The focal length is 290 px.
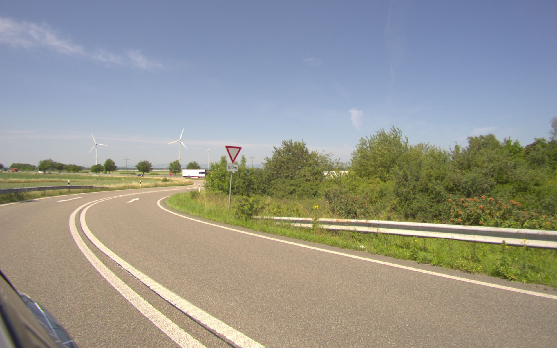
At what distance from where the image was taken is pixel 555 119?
182ft

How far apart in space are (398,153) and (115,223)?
31.4m

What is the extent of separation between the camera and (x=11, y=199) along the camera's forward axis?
1773 centimetres

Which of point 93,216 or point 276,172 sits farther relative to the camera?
point 276,172

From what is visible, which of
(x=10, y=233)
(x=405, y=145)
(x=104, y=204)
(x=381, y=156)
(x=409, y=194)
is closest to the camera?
(x=10, y=233)

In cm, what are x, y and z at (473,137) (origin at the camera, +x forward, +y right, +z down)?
(6191, 4267, -734)

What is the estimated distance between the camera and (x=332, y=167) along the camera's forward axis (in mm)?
37544

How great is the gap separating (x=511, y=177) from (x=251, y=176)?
25032 millimetres

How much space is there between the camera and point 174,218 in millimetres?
12307

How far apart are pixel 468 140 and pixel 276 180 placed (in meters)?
46.7

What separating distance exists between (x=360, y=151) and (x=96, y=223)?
3029cm

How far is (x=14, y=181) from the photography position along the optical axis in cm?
7523

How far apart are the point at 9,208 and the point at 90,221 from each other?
7.84 metres

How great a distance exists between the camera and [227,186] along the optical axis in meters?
33.6

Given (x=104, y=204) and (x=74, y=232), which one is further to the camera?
(x=104, y=204)

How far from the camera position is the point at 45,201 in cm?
1964

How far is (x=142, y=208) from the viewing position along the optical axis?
17.2 metres

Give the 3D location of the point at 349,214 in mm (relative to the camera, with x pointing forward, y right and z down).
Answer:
(11552, 2994, 1603)

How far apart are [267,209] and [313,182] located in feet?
94.7

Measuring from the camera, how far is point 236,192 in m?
33.3

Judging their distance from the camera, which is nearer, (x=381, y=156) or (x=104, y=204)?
(x=104, y=204)

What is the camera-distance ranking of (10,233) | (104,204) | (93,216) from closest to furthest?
1. (10,233)
2. (93,216)
3. (104,204)

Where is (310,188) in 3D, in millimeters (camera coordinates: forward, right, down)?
(35382, 4447, 1821)
